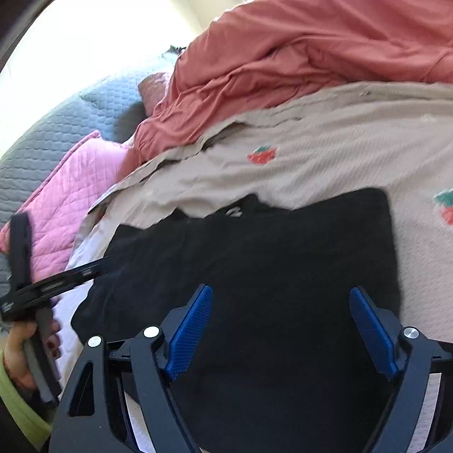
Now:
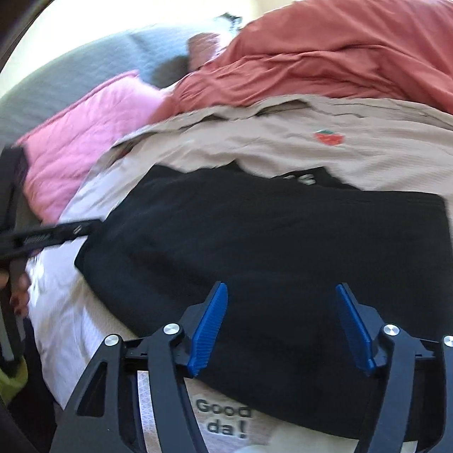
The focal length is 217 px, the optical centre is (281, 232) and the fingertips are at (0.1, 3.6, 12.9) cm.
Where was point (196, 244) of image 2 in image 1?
[144, 300]
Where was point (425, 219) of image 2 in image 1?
[361, 226]
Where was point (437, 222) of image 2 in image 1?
[375, 226]
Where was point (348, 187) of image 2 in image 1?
[276, 210]
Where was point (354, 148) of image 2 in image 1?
[287, 159]
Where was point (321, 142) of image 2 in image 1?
[254, 163]
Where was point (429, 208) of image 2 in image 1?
[365, 209]
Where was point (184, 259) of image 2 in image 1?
[136, 316]
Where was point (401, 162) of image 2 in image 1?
[339, 158]
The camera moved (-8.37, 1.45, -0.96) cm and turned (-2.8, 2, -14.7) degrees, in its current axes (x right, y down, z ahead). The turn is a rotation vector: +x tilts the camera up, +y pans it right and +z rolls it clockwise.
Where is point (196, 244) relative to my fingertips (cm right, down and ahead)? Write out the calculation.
Match in image 1: (144, 300)
Lens distortion: too large to triangulate
Depth ≈ 19.4 cm
Right of the camera ≈ -8.0 cm
Down from the camera ≈ 1.1 cm
Offset = (right, down, depth) - fingertips = (-8.0, 1.1, 19.4) - (0.1, 3.6, 12.9) = (-8.1, -2.5, 6.5) cm
Is that point where the fingertips would close? no
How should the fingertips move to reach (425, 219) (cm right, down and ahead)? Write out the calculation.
Match in image 1: (361, 226)
Lens distortion: too large to triangulate
Depth ≈ 17.2 cm
Right of the camera ≈ 13.7 cm
Down from the camera ≈ -1.2 cm
Offset = (right, down, depth) - fingertips = (13.7, -1.2, 17.2) - (0.1, 3.6, 12.9) = (13.6, -4.8, 4.3) cm
Is that point where the fingertips would close? no
